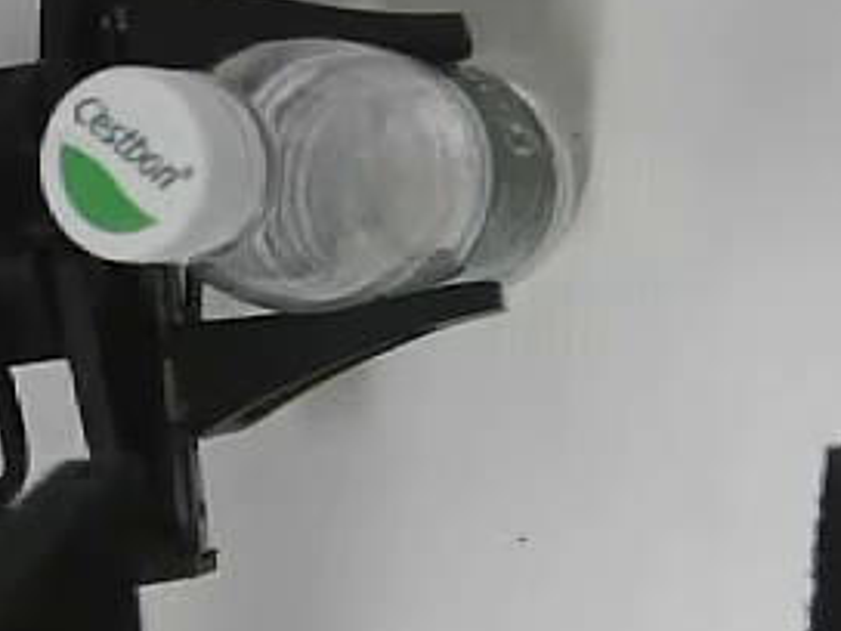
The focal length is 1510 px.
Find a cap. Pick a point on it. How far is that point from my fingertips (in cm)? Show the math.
Where the fingertips would meet: at (477, 568), depth ≈ 12.1 cm
Cap: at (153, 153), depth ≈ 24.3 cm
Ahead = object depth - fingertip depth = 24.3 - 12.1 = 12.2 cm
Right of the fingertips ≈ -5.3 cm
Down from the fingertips ≈ -4.1 cm
Straight-line distance = √(ahead² + right² + down²) = √(12.2² + (-5.3)² + (-4.1)²) = 13.9 cm
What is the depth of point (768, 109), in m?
0.390
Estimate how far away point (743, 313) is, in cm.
39.6
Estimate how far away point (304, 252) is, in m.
0.283
